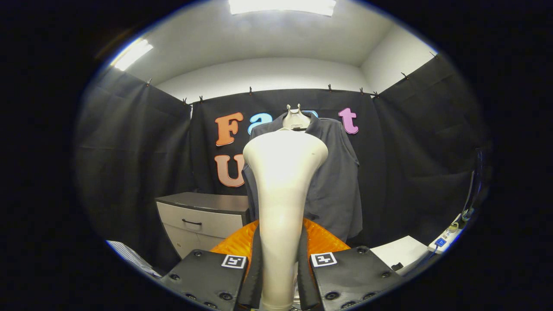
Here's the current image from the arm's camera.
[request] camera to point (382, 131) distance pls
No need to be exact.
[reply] It's 107cm away.
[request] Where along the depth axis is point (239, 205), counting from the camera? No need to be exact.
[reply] 59cm.
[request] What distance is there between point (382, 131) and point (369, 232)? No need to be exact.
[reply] Just about 110cm.
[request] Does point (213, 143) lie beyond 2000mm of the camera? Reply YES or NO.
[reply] NO
